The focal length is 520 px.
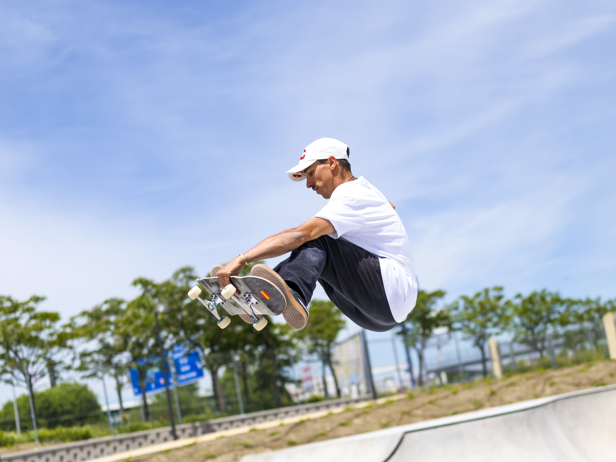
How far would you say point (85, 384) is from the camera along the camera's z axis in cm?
1810

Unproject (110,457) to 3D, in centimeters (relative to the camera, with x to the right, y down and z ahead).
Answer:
(-530, 609, 1431)

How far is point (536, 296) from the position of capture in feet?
119

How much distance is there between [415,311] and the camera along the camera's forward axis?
35.7m

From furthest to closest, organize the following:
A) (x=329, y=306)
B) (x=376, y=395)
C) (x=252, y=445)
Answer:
1. (x=329, y=306)
2. (x=376, y=395)
3. (x=252, y=445)

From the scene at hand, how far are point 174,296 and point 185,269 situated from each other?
1.51 meters

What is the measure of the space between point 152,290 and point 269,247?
939 inches

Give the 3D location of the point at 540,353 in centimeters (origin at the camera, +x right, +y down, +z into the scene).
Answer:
(1143, 603, 2544)

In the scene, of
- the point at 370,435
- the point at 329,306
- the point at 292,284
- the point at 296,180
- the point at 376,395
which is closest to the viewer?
the point at 292,284

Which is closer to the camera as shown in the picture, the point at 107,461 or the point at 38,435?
the point at 107,461

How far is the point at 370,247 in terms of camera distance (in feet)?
10.7

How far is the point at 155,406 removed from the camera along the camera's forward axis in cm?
1865

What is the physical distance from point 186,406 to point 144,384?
5.91 feet

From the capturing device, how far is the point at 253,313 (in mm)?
2935

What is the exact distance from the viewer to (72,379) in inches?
713

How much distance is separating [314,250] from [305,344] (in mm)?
29455

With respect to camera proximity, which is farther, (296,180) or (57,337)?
(57,337)

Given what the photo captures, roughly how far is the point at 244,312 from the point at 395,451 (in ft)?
20.4

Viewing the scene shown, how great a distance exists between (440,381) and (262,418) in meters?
9.66

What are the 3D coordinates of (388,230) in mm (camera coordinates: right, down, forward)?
(503, -1, 3273)

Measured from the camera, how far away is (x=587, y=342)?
24372 millimetres

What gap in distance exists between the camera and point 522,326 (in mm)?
36193

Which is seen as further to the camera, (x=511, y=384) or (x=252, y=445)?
(x=511, y=384)
